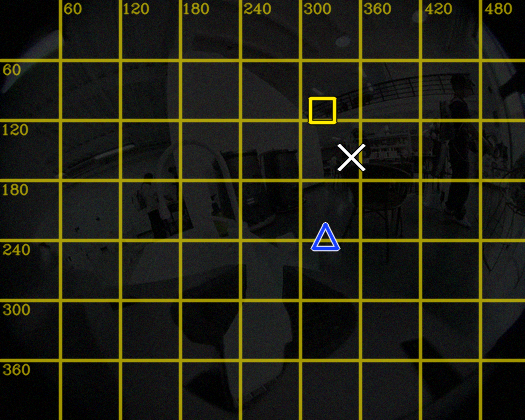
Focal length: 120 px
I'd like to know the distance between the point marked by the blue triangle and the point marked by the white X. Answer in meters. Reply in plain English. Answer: Straight-line distance, the point marked by the blue triangle to the point marked by the white X: 2.11 metres.
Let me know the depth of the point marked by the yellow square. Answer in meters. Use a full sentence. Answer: Along the camera's viewing axis, the point marked by the yellow square is 4.73 metres out.
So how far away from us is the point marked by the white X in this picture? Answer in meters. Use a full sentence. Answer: From the lens, the point marked by the white X is about 2.20 metres away.
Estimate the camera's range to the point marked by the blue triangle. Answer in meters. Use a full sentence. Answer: The image puts the point marked by the blue triangle at a depth of 1.14 metres.
